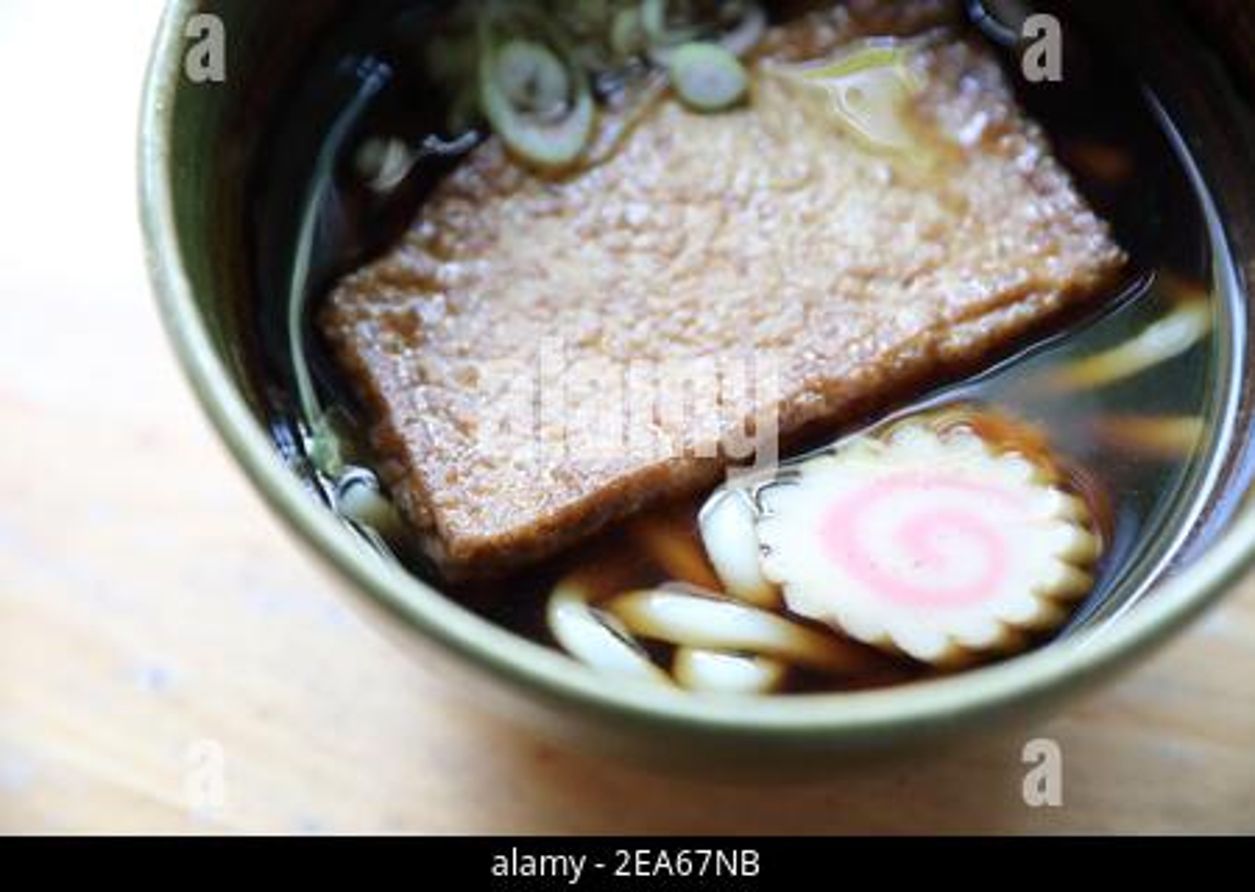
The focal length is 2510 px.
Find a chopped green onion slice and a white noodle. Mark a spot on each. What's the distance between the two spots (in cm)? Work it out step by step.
Chopped green onion slice: at (534, 76), depth ≈ 31.1 cm
White noodle: at (595, 636), depth ≈ 28.0 cm
Offset in the image plane ≈ 6.8 cm
Depth offset = 31.1 − 28.0 = 3.1 cm
Straight-line distance = √(offset in the image plane² + depth offset²) = √(6.8² + 3.1²) = 7.5 cm
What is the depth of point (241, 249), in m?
0.29
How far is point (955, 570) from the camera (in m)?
0.28
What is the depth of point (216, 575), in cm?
30.7
